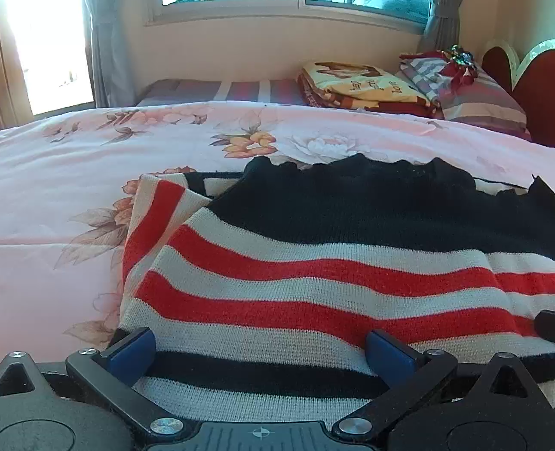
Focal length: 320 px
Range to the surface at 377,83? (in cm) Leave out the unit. 123.1
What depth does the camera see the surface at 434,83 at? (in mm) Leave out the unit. 1188
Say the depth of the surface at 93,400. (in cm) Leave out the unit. 6.9
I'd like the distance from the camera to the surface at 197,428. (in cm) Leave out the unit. 5.7
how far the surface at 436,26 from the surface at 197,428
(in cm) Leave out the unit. 201.5
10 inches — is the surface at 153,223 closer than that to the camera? yes
